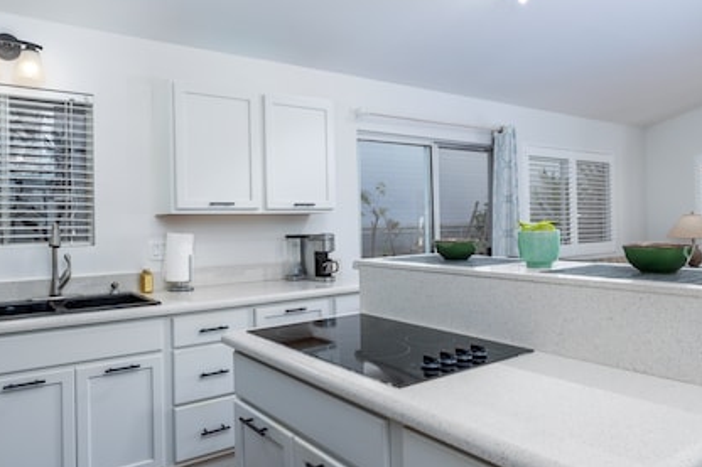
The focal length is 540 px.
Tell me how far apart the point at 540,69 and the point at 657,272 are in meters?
3.49

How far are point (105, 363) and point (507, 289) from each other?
1.76m

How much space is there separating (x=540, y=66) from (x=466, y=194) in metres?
1.19

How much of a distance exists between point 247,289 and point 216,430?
2.71 feet

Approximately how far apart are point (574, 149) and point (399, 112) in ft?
8.52

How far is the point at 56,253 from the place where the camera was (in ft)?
8.98

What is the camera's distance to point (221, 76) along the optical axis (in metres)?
3.44

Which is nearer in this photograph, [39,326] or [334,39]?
[39,326]

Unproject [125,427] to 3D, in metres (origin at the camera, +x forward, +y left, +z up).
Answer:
(2.38, 1.03, -0.89)

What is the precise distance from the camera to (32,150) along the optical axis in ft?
9.15

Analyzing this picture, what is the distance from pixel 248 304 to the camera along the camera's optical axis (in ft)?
9.12

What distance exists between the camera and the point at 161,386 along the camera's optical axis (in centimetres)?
249

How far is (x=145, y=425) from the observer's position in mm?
2437

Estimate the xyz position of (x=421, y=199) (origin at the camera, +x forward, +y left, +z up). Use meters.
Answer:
(4.61, -0.58, 0.28)

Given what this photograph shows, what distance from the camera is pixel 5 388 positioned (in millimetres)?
2094

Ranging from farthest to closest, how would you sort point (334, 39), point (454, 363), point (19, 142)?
point (334, 39)
point (19, 142)
point (454, 363)

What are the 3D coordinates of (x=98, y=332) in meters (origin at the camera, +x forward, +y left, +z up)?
(2.32, 1.12, -0.44)

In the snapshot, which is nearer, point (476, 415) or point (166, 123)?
point (476, 415)

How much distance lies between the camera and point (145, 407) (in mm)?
2440

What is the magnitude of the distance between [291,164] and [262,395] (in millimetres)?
1954

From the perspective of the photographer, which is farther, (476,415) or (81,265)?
(81,265)

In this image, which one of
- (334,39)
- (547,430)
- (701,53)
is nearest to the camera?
(547,430)

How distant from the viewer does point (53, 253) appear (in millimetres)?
2737
